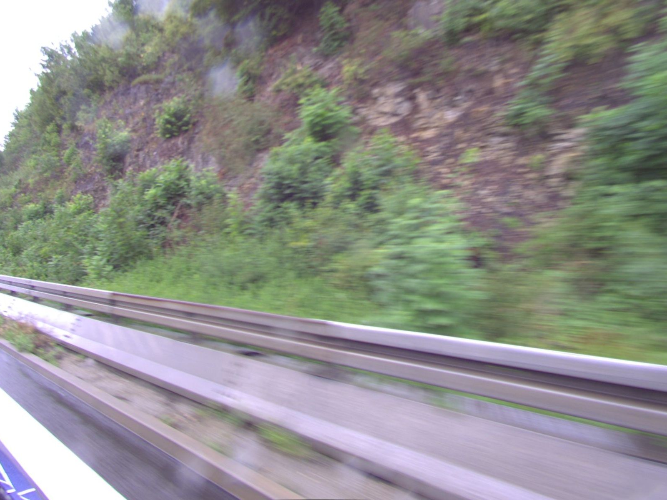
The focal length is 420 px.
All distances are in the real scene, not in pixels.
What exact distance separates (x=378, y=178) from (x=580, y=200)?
3.54 m

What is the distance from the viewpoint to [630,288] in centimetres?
531

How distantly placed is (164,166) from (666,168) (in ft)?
52.2

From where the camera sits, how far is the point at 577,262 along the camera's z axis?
5.64m

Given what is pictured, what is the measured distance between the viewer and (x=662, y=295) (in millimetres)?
4722

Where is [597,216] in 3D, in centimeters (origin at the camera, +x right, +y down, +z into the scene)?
(378, -46, 608)

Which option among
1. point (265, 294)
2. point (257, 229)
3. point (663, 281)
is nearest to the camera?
point (663, 281)

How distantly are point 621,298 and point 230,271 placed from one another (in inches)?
239

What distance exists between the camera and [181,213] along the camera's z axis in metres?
14.4

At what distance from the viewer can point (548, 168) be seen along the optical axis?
7503mm

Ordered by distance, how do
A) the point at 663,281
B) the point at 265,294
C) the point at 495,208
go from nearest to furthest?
the point at 663,281
the point at 265,294
the point at 495,208

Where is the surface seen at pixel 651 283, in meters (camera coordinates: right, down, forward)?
(3.84, 0.39, 5.13)

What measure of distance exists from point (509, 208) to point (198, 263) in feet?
21.8

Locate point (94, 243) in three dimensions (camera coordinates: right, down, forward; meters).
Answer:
(-7.80, -0.21, 13.32)

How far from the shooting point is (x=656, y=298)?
4747mm

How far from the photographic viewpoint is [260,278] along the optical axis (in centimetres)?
749

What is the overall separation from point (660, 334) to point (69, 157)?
1285 inches

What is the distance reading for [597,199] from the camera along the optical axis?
580 centimetres

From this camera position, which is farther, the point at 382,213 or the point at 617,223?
the point at 382,213

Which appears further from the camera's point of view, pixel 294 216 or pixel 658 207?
pixel 294 216

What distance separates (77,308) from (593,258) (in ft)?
26.8

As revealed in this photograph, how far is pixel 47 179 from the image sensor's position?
2913 centimetres

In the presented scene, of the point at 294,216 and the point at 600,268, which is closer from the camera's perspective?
the point at 600,268
